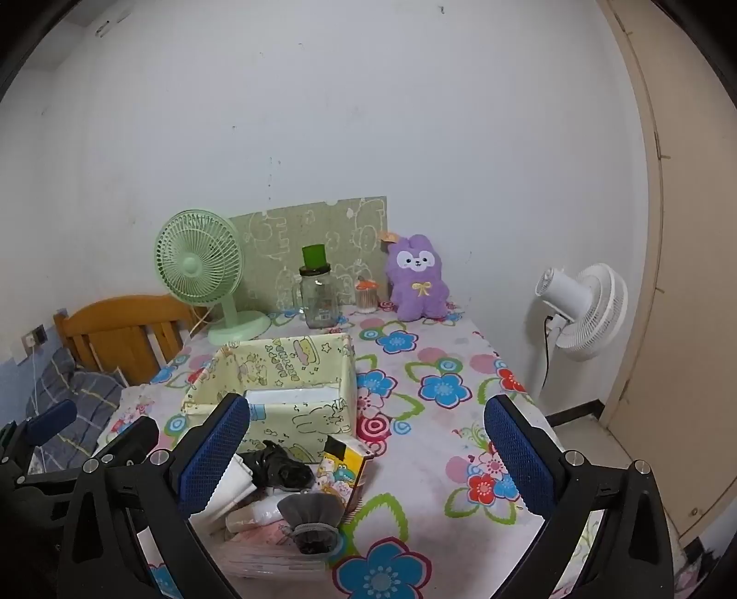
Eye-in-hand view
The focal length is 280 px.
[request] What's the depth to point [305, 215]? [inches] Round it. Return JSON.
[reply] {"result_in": 27}
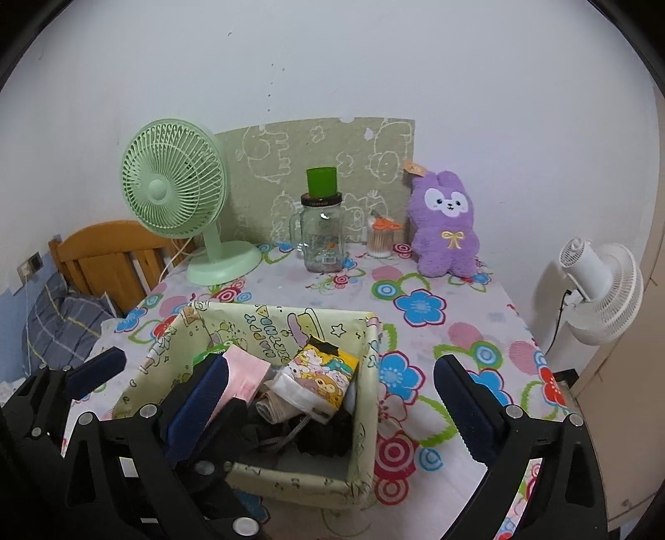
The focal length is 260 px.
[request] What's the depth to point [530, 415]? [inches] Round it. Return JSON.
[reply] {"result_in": 8}
